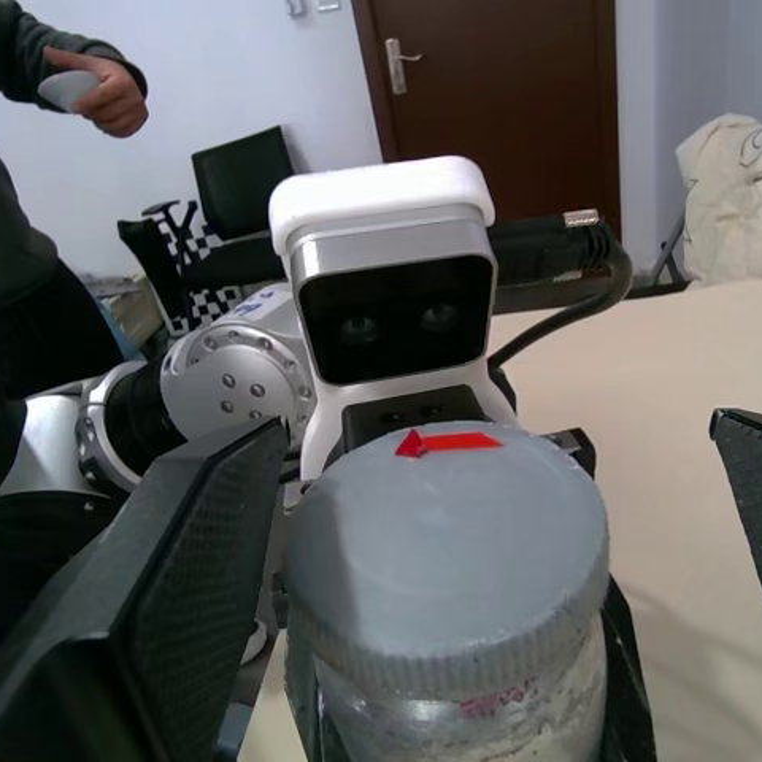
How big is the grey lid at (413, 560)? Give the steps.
True size ≈ 4.2 cm
Edges: (288, 560), (607, 560)
Size in pixels = 607 - 288 = 319 px
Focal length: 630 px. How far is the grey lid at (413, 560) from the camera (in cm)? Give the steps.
Distance from the camera = focal length × true size / size in pixels = 630 × 4.2 / 319 = 8.3 cm
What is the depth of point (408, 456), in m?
0.097
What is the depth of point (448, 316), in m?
0.138
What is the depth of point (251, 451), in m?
0.084
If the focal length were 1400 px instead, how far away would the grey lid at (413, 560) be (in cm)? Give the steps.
Distance from the camera = focal length × true size / size in pixels = 1400 × 4.2 / 319 = 18.4 cm
